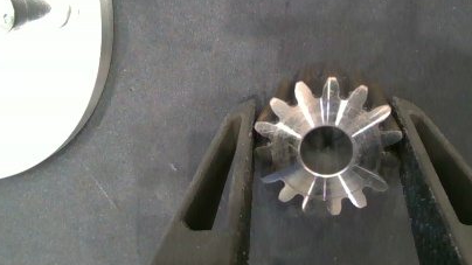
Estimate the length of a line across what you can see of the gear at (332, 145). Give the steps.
Actual span ≈ 3.5 cm
Opposite edges: (271, 155), (393, 136)
Span in the image = sqrt((393 - 271)^2 + (155 - 136)^2) = 123 px
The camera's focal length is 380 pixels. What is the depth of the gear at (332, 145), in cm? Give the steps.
Distance from the camera = focal length * actual span / span in the image = 380 * 3.5 / 123 = 10.8 cm
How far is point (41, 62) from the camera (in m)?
0.125
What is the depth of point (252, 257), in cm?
15.3
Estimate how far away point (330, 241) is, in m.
0.147
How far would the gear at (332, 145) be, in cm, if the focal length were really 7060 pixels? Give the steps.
Distance from the camera = focal length * actual span / span in the image = 7060 * 3.5 / 123 = 200.9 cm
